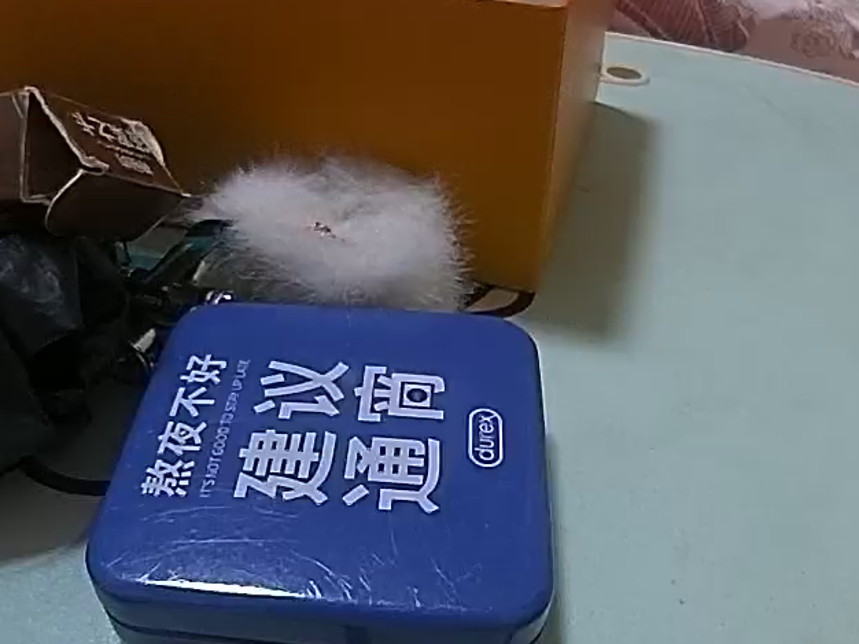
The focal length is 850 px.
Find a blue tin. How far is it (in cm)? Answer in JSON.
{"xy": [330, 486], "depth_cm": 11.7}
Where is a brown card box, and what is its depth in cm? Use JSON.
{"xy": [92, 170], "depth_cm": 12.7}
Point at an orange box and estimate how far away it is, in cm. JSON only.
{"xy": [405, 28], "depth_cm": 15.0}
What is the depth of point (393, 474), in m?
0.12
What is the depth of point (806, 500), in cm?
14.4
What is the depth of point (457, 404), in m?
0.13
